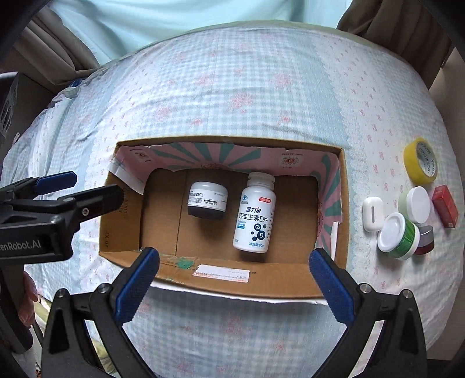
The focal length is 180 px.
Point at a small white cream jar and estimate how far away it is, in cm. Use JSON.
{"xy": [207, 199], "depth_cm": 23.3}
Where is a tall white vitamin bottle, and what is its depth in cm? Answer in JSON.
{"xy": [255, 220], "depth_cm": 22.1}
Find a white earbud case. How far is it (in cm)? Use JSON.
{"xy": [373, 213], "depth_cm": 22.2}
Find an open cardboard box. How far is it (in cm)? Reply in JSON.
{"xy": [293, 283], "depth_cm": 17.5}
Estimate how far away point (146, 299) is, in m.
0.27
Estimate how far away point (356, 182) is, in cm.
24.7
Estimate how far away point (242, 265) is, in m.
0.23
